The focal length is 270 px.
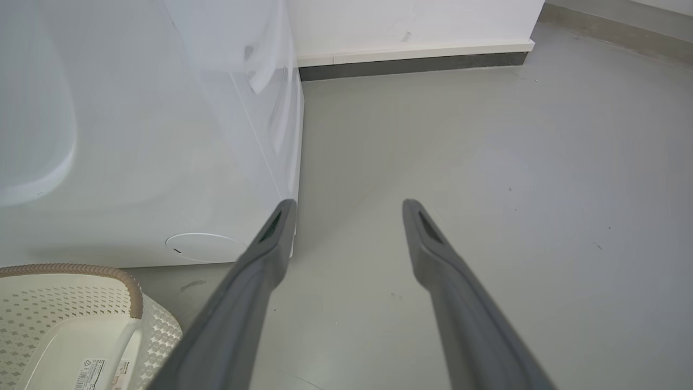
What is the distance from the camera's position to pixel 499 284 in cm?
43.8

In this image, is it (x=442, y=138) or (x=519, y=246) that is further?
(x=442, y=138)

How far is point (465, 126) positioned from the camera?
2.197 ft

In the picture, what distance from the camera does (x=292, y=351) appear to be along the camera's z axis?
0.396 metres

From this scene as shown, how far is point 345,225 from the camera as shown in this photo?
20.46 inches

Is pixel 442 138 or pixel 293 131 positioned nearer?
pixel 293 131

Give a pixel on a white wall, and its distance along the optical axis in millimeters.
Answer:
(406, 21), 715 millimeters

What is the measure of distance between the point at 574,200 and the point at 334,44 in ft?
2.326

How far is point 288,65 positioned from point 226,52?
375mm

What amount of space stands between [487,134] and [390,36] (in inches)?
15.16

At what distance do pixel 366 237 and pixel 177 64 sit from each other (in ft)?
1.308

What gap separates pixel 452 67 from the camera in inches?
32.07

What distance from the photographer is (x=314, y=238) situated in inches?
19.97

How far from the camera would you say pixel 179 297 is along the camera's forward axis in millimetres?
449

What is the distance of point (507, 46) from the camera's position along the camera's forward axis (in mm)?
755

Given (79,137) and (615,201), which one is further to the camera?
(615,201)

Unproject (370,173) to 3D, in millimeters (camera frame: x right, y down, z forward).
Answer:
(57, -44, 597)

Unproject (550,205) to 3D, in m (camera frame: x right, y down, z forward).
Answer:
(0.408, 0.026, 0.521)
